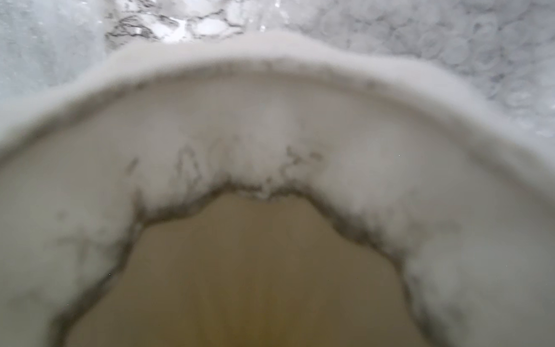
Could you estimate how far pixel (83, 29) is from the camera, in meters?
0.186 meters

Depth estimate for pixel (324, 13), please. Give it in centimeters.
13.5 centimeters

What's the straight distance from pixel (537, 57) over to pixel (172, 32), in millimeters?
179 millimeters

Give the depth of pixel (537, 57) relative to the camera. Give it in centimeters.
11.9 centimeters

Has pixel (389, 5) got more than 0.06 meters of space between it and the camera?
yes

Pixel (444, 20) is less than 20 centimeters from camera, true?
yes

